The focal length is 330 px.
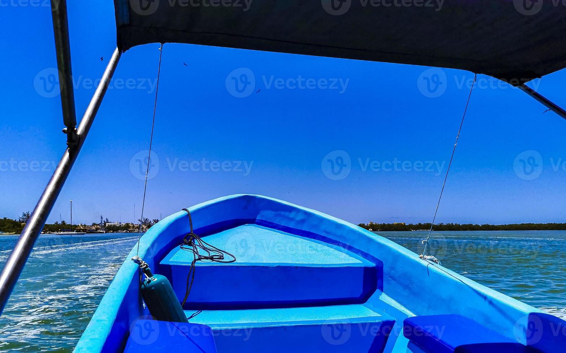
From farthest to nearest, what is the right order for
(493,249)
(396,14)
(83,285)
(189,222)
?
1. (493,249)
2. (83,285)
3. (189,222)
4. (396,14)

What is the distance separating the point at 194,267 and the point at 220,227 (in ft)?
5.11

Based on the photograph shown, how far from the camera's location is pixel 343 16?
1295 mm

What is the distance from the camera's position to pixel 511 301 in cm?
159

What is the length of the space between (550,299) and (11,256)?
8773 mm

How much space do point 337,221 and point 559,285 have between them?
8451 millimetres

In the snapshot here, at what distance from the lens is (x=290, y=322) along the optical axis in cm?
194

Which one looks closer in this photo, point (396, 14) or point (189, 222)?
point (396, 14)

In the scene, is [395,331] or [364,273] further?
[364,273]

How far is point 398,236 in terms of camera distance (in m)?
47.9

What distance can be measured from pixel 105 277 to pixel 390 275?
10466 millimetres

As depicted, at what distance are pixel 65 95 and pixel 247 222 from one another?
3347 mm

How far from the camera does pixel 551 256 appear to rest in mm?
15930

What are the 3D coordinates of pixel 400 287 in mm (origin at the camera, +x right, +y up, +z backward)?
(808, -767, -2289)

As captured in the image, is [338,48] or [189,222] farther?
[189,222]

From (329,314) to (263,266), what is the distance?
0.57 m

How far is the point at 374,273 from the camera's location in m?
2.56

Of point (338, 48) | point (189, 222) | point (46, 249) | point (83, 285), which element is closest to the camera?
point (338, 48)

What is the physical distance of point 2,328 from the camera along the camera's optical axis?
5.48 m

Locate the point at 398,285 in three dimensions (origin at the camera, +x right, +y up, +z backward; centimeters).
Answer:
(80, -76, -232)

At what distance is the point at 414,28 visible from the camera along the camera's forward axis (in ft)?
4.51

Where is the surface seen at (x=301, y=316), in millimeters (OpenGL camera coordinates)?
(119, -883, -2100)

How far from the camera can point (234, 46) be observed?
4.89 feet
